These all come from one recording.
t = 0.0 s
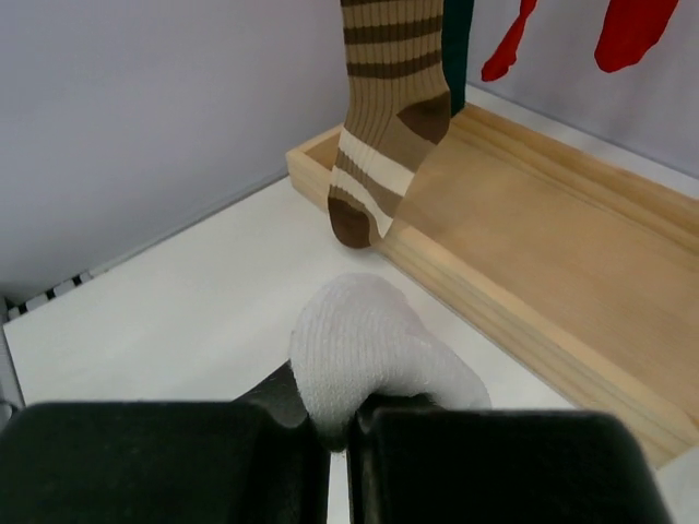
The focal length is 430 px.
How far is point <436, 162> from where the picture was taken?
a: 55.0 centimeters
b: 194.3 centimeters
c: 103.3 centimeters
a

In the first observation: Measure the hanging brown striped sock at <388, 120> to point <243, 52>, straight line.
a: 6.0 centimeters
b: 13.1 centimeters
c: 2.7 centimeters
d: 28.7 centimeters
d

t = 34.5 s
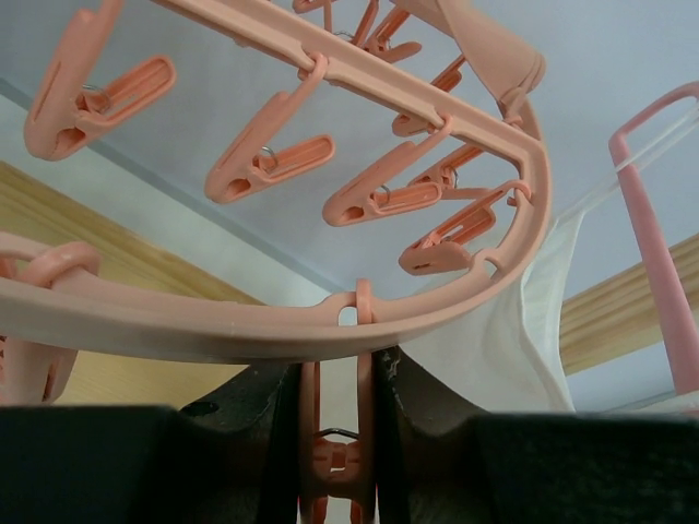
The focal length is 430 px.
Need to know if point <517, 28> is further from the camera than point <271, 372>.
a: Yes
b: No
a

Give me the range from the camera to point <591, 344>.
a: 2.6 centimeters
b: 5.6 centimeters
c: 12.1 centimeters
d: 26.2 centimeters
d

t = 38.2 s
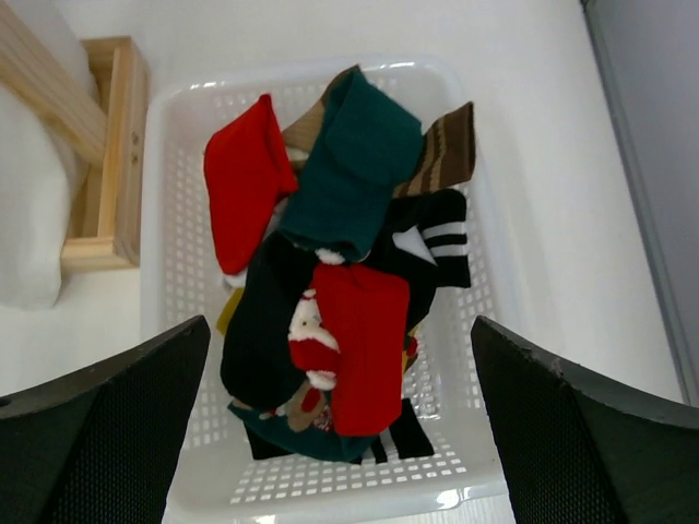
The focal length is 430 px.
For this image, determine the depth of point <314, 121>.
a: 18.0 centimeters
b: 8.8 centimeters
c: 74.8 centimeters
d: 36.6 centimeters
d

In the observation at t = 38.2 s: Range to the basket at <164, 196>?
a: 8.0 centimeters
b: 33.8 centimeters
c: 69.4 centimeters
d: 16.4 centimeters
b

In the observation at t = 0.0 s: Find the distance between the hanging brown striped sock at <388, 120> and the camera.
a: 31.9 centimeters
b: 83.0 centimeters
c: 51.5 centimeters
a

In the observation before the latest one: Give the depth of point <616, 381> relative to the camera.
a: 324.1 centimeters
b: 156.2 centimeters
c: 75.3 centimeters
c

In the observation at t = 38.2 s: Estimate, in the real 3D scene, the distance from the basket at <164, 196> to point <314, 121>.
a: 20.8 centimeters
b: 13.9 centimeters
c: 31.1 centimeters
b

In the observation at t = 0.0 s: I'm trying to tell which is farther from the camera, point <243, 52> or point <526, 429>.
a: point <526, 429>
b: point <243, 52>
b

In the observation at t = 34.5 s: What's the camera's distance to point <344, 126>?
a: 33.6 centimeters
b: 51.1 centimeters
b

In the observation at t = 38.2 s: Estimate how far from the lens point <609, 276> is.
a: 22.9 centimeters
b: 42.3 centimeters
b

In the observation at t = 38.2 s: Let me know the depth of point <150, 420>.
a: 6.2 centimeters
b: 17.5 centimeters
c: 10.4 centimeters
c

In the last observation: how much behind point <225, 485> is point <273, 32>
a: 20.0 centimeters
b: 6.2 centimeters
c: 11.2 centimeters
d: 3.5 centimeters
a

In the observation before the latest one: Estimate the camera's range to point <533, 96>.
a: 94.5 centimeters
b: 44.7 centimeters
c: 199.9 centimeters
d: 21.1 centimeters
b

